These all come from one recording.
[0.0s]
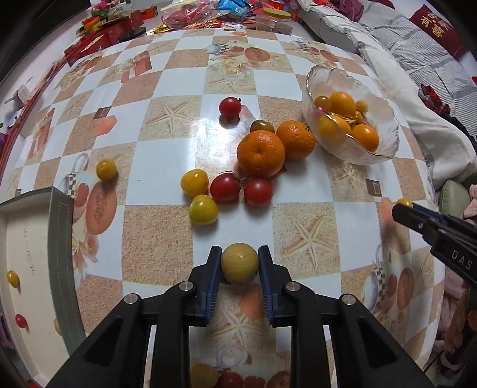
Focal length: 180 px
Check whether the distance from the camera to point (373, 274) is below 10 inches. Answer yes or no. Yes
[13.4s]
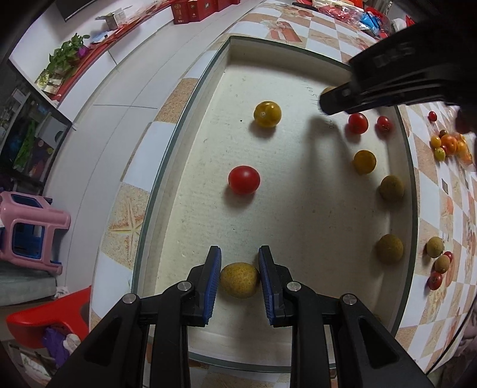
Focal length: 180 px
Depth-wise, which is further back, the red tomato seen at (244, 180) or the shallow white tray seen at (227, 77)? shallow white tray
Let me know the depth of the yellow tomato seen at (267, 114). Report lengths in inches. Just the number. 5.2
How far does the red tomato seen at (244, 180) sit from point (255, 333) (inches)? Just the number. 4.6
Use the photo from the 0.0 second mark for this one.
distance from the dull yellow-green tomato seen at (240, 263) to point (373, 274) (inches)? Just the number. 5.7
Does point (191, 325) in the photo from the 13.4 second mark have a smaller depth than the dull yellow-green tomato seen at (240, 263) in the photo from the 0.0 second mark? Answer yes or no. Yes
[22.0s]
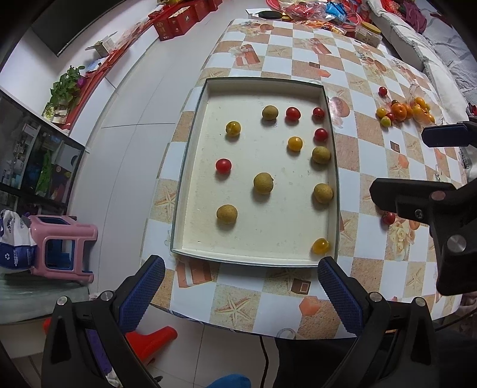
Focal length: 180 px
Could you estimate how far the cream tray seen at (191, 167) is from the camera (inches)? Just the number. 10.3
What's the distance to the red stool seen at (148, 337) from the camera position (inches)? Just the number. 23.8
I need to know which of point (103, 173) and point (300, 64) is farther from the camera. point (103, 173)
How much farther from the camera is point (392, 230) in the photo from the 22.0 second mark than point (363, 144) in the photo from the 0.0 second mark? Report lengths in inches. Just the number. 2.7
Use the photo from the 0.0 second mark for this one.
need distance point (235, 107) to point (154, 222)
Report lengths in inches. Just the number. 5.1
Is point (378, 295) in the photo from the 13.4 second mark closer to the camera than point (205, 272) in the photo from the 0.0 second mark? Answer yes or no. No
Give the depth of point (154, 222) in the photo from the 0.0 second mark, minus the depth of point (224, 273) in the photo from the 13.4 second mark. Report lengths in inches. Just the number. 1.1
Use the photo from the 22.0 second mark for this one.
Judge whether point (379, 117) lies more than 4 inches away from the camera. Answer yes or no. Yes
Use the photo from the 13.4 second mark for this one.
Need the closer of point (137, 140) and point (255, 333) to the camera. point (255, 333)
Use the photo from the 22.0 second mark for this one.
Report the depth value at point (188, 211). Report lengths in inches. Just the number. 10.1
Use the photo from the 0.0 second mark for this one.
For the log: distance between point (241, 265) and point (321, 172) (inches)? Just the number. 4.7
